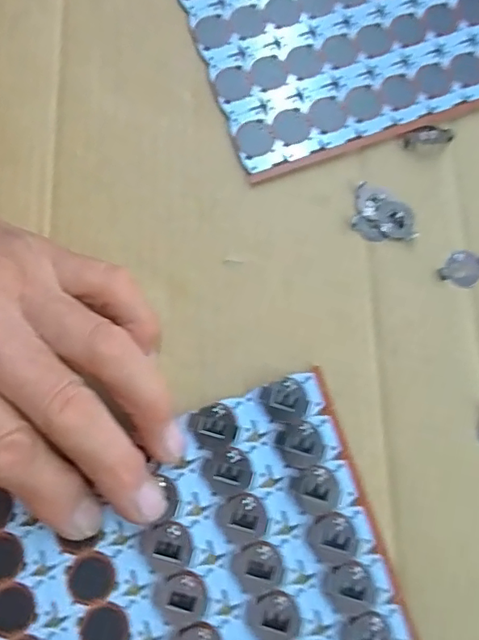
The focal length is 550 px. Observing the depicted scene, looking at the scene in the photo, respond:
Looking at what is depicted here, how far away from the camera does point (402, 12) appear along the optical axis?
25.1 cm

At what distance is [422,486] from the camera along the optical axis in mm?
224

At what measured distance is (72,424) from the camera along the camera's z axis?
19.0 centimetres

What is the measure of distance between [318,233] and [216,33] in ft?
0.357

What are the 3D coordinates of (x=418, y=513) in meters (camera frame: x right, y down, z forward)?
(0.072, 0.076, 0.224)

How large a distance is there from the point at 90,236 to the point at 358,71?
14.6 cm

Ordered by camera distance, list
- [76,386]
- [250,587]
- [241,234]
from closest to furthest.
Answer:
[76,386] → [250,587] → [241,234]

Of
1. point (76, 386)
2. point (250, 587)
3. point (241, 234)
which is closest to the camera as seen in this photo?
point (76, 386)

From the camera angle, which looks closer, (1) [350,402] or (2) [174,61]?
(1) [350,402]

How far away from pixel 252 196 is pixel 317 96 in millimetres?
57

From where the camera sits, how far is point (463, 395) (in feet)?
0.745

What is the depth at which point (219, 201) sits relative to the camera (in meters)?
0.242

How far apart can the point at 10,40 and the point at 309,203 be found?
16.4 cm

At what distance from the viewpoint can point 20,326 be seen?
19.4 cm

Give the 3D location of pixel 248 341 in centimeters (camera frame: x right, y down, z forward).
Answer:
(0.4, 0.8, 23.2)

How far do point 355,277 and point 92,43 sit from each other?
16.9 cm

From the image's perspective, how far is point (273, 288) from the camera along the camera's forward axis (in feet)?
0.777

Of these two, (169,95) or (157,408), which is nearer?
(157,408)

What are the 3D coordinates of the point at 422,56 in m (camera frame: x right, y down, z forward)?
(0.088, -0.127, 0.247)

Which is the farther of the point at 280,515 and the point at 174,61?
the point at 174,61

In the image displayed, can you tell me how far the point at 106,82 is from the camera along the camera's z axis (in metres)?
0.255

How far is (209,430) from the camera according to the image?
0.223 m

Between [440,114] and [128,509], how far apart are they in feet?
0.698
